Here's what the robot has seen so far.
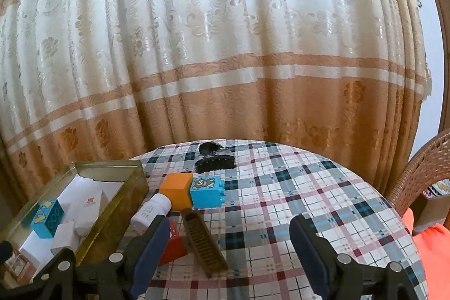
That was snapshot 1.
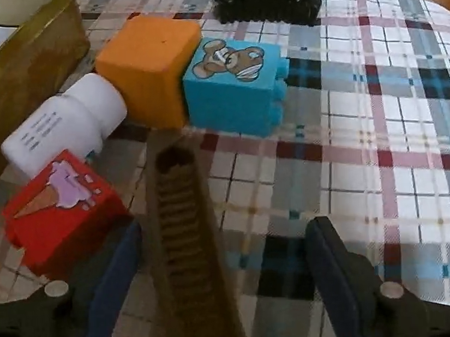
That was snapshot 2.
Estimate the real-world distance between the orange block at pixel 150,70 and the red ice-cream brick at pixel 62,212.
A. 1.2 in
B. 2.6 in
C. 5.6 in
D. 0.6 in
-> B
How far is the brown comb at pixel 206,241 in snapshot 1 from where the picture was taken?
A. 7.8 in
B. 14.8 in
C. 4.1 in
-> A
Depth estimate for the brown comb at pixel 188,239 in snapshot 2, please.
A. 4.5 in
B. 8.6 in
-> A
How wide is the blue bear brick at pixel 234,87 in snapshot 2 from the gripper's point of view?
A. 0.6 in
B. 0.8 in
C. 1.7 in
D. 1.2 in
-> C
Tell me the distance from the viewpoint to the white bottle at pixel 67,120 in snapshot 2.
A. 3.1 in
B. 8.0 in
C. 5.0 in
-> C
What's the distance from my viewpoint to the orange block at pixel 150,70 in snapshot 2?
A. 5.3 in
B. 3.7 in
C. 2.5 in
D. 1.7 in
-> A
